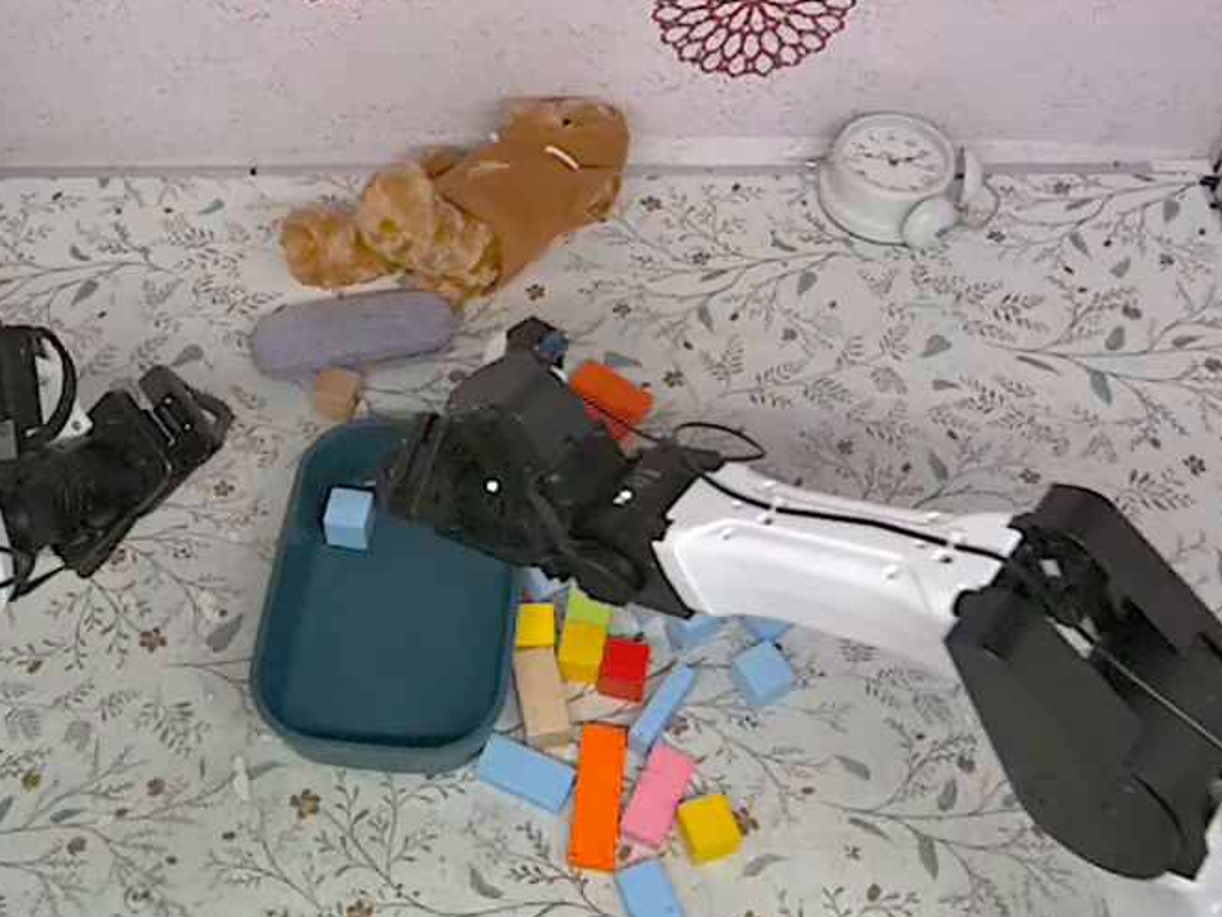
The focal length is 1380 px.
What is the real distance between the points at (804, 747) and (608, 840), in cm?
14.7
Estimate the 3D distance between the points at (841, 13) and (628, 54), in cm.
18.3
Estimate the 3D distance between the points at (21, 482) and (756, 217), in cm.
71.6
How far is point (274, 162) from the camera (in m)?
1.264
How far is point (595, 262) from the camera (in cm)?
118.1
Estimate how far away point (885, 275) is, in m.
1.175
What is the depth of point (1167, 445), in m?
1.059
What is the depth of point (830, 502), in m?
0.630
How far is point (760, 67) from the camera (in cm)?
121.8
